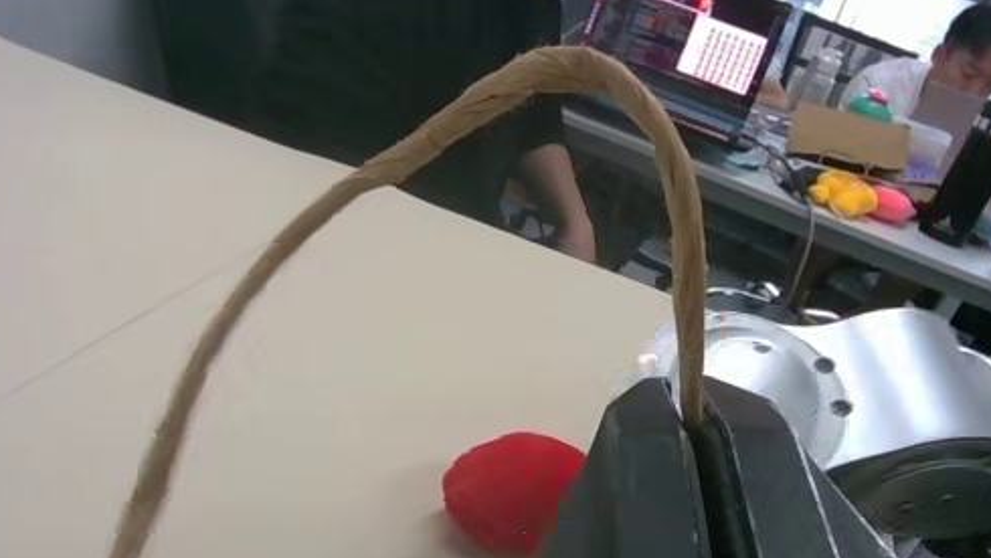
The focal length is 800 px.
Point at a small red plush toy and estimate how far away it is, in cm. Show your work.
Location: (502, 490)
Endpoints: (479, 543), (531, 433)
Size in pixels = √((531 - 479)² + (543 - 433)²) = 122 px
Real size ≈ 5.4 cm
Depth = focal length × real size / size in pixels = 800 × 5.4 / 122 = 35.4 cm
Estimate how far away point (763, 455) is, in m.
0.07
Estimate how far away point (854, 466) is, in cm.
21.2
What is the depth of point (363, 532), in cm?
34.3
